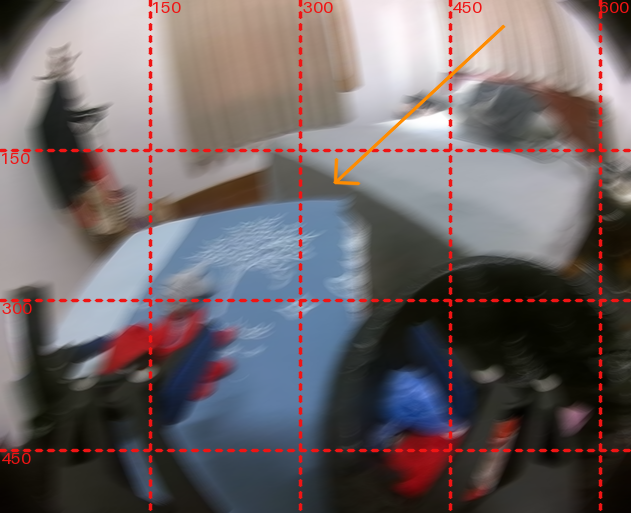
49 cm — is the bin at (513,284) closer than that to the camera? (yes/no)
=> yes
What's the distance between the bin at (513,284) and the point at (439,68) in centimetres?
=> The distance is about 291.1 cm.
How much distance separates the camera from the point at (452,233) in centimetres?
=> 42.3 cm or so.
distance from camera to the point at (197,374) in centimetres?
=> About 8.3 cm from the camera.
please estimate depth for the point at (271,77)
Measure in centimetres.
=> About 160.7 cm from the camera.
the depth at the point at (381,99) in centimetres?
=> The depth is 217.5 cm.
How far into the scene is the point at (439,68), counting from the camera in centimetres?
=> It's 180.0 cm away.
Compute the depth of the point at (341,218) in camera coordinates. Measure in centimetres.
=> Close to 38.6 cm.
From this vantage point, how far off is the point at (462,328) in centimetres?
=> The point at (462,328) sits about 23.0 cm away.
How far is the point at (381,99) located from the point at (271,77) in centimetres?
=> Roughly 125.4 cm in a straight line.
